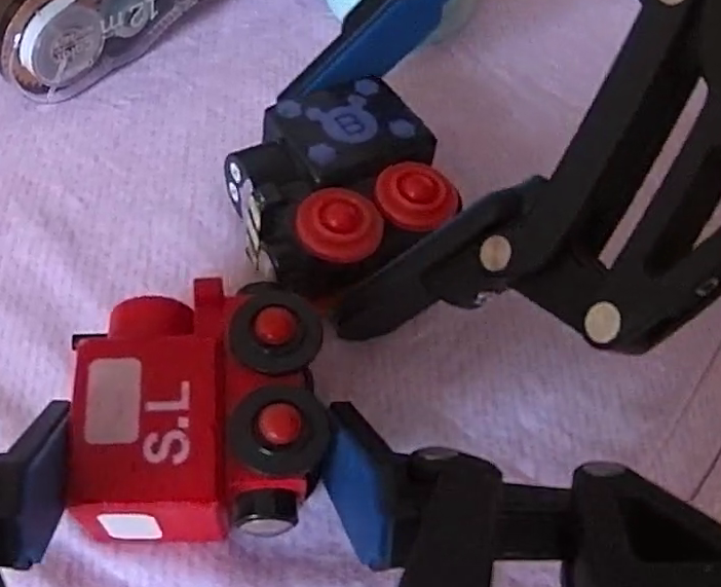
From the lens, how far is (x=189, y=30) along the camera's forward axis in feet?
0.78

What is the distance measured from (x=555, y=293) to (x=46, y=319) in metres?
0.12

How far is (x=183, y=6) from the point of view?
229 millimetres

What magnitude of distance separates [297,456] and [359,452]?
0.58 inches

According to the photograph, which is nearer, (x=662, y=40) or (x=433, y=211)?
(x=662, y=40)

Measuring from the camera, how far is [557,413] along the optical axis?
7.04 inches

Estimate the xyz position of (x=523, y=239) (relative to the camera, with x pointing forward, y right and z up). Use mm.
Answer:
(141, 31, 10)

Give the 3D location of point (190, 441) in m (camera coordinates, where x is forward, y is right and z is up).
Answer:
(0.135, -0.030, -0.027)

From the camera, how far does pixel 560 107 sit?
240mm

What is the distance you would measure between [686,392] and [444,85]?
0.12 meters

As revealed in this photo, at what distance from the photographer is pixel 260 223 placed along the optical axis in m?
0.17

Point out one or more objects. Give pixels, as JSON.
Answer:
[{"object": "clear tape dispenser", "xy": [100, 24]}]

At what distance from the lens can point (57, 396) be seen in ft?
0.54

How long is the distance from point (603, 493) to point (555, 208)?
5.8cm

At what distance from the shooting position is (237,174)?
18.0cm

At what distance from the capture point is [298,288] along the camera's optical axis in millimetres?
167

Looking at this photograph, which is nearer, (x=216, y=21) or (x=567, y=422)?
(x=567, y=422)

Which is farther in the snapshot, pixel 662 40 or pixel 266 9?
pixel 266 9
